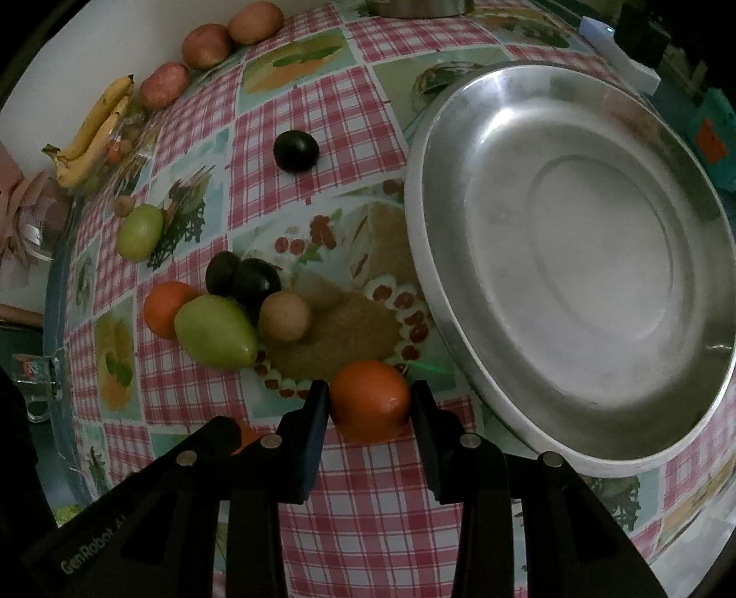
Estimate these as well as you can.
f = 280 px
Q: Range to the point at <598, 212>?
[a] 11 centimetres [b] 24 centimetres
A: a
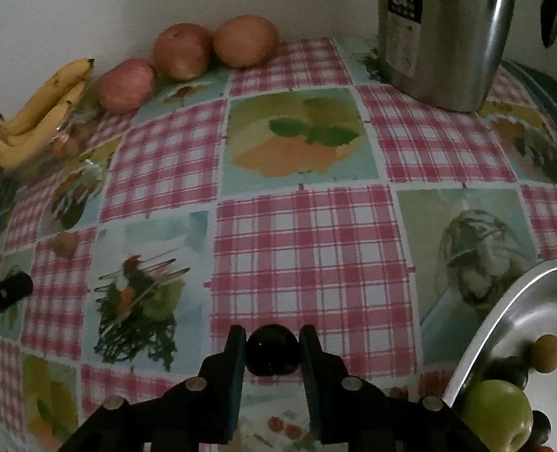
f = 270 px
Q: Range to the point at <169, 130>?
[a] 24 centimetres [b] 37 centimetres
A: a
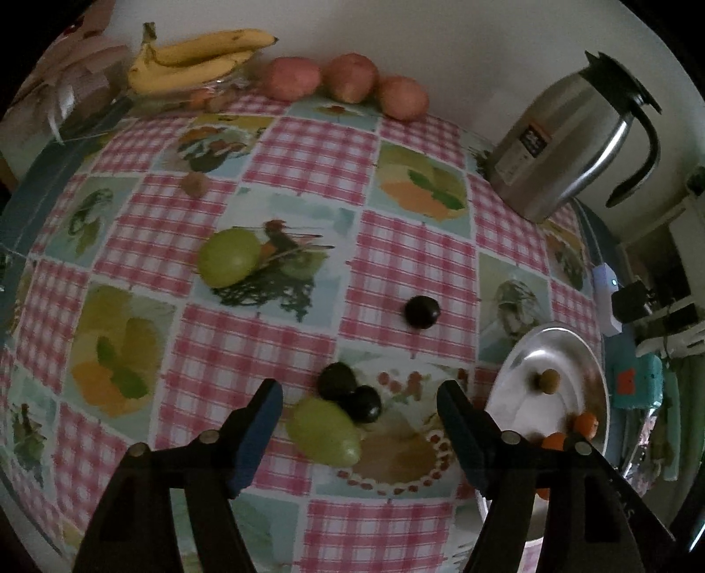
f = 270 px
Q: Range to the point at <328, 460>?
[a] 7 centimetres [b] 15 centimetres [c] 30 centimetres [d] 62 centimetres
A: b
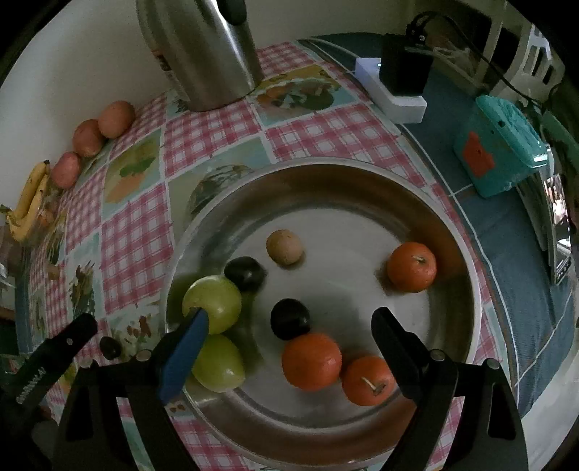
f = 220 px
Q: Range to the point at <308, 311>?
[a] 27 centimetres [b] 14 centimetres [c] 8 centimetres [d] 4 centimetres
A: b
